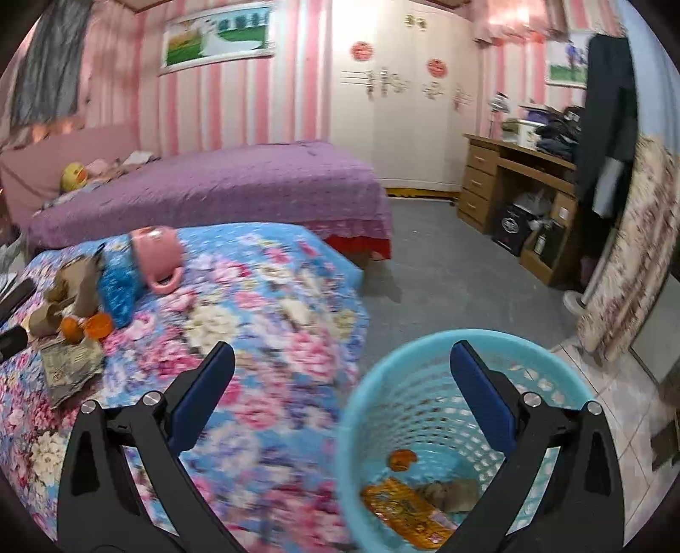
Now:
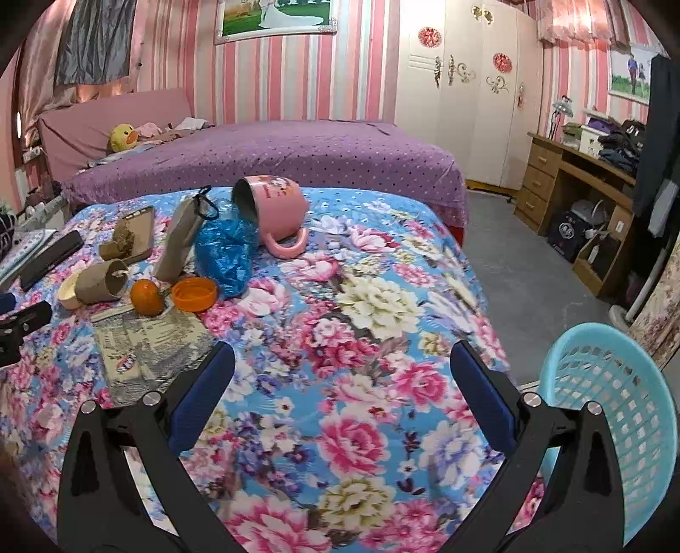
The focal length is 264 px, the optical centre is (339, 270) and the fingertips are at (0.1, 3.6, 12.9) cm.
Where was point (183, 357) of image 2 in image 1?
[86, 369]
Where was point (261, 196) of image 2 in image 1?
[139, 247]
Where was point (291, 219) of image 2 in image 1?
[168, 262]
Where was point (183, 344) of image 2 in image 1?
[87, 360]
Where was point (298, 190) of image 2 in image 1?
[172, 237]
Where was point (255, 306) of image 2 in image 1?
[134, 332]
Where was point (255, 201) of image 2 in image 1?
[135, 252]
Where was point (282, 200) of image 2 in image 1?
[157, 248]
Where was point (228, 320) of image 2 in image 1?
[116, 344]
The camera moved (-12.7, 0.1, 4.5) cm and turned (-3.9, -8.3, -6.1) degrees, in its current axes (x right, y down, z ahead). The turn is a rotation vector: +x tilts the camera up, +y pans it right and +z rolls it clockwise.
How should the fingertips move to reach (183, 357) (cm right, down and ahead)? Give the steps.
Same point in image 1: (86, 369)
Lens distortion: too large to triangulate
Depth by eye: about 14.9 cm
Right of the camera: about -10.6 cm
Down from the camera: about 5.9 cm
From the fingertips = (right, down, depth) - fingertips = (-10.6, 5.9, 14.9) - (0.1, 3.6, 12.9) = (-10.7, 2.3, 2.0) cm
Would closing now pinch that exact spot? no
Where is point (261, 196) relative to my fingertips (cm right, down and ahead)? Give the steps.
Same point in image 1: (139, 247)
Lens distortion: too large to triangulate
Depth by eye: about 24.1 cm
Right of the camera: about -7.6 cm
Down from the camera: about -7.2 cm
From the fingertips = (right, down, depth) - fingertips = (-7.6, -7.2, 24.1) - (0.1, 3.6, 12.9) = (-7.7, -10.8, 11.2) cm
Would closing now pinch that exact spot? no
